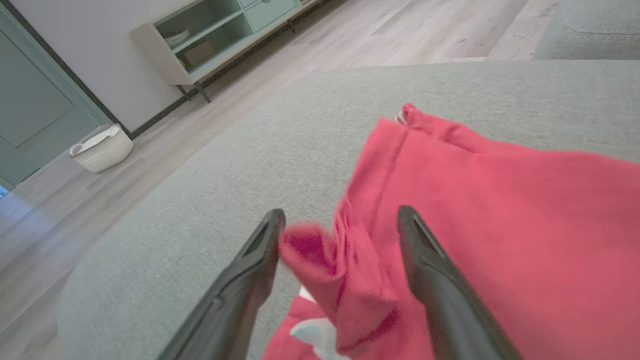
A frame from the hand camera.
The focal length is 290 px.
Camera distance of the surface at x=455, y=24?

1299 mm.

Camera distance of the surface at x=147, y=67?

1937 mm.

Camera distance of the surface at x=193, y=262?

235 mm.

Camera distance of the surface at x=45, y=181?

2113 mm.

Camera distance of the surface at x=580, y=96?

193 mm.

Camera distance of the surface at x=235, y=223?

244 mm.

